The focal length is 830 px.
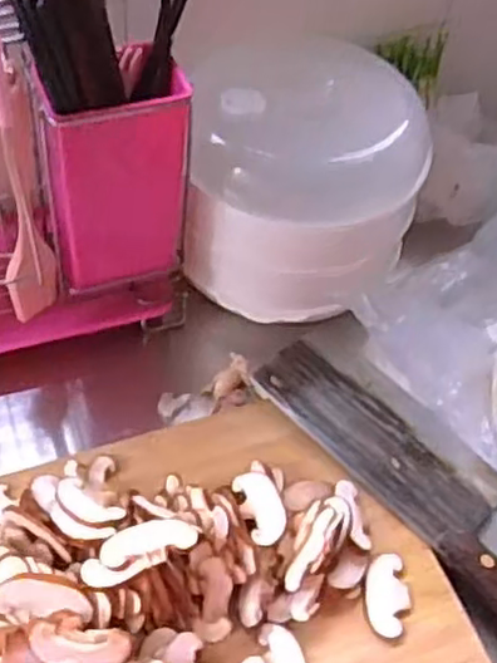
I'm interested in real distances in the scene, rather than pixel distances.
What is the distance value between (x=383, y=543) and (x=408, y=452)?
0.077 metres

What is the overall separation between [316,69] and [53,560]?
40.5 cm

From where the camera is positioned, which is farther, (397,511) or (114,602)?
(397,511)

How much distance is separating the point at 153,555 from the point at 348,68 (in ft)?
1.313

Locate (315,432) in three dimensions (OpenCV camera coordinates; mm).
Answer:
(48, 73, 598)

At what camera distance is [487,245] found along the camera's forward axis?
0.737 metres

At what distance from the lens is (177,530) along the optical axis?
1.533 feet

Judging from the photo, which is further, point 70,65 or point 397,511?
point 397,511

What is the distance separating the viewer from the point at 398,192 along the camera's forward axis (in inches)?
24.91

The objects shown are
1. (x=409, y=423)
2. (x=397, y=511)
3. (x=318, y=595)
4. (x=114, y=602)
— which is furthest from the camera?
(x=409, y=423)

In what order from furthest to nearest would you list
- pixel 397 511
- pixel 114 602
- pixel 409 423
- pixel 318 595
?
1. pixel 409 423
2. pixel 397 511
3. pixel 318 595
4. pixel 114 602

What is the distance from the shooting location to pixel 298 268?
638mm

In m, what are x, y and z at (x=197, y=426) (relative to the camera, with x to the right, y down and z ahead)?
(-0.037, 0.070, 0.606)

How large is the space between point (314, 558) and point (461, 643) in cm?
10.7

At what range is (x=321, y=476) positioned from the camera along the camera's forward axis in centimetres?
57.8

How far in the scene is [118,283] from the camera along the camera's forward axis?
2.136ft

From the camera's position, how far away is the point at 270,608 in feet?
1.677

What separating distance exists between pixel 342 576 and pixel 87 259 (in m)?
0.328

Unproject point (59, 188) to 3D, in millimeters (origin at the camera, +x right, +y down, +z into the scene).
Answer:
(-122, -91, 537)

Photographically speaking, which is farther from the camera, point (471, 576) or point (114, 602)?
point (471, 576)

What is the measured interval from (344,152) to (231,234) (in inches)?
3.93

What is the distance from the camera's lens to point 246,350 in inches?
27.10

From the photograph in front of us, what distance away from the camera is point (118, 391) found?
0.690 metres
